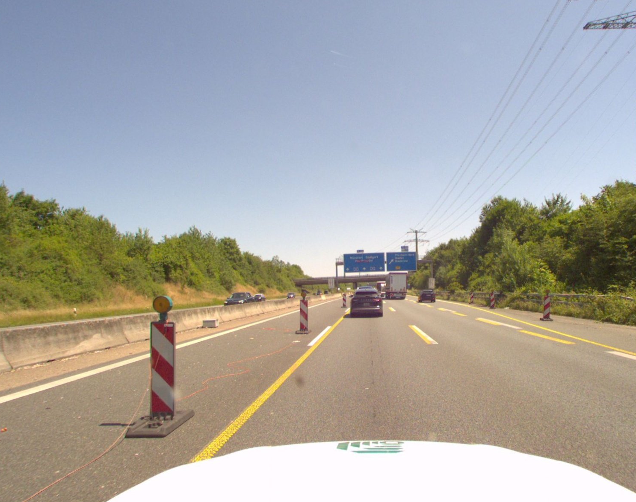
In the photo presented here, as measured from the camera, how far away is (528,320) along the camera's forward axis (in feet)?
60.0

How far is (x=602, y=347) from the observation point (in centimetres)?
948

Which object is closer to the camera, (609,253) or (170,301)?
(609,253)

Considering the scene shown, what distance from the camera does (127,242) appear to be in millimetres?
63203

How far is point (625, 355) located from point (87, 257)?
53.9 metres

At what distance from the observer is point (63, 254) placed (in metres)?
45.9

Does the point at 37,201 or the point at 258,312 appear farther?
the point at 37,201

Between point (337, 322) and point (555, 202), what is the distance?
35546 millimetres

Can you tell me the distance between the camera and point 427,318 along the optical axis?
69.2 feet

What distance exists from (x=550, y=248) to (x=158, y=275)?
55.0 m

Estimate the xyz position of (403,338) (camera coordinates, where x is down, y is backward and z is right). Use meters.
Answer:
(2.65, -12.31, 2.67)

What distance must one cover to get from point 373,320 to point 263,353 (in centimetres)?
1071

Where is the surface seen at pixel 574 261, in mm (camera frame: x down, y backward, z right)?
(735, -28331, 18792)

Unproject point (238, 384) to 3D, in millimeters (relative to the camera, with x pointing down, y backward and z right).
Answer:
(2200, -6930, -1279)

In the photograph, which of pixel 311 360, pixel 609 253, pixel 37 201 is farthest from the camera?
pixel 37 201

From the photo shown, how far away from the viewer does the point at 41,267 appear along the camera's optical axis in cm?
4237

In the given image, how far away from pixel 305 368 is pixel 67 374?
14.5 ft

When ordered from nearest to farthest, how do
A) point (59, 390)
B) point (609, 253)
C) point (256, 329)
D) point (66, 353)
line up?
point (59, 390) < point (66, 353) < point (256, 329) < point (609, 253)

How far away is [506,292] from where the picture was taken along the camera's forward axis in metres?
31.0

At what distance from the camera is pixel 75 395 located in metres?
6.42

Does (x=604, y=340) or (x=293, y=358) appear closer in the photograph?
(x=293, y=358)

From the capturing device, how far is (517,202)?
5378cm

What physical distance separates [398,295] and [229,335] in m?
47.9
